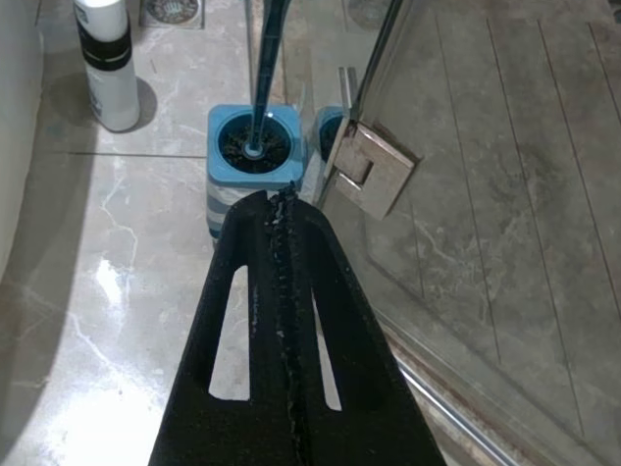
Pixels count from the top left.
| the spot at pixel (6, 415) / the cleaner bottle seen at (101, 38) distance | 42.5 centimeters. |
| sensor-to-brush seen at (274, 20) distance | 48.6 centimeters. |
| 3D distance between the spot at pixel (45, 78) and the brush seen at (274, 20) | 47.6 centimeters. |
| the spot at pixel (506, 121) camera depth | 40.9 centimeters. |
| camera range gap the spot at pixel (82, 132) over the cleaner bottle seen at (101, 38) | 13.2 centimeters. |
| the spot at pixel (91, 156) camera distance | 79.0 centimeters. |
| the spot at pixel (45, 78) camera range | 82.2 centimeters. |
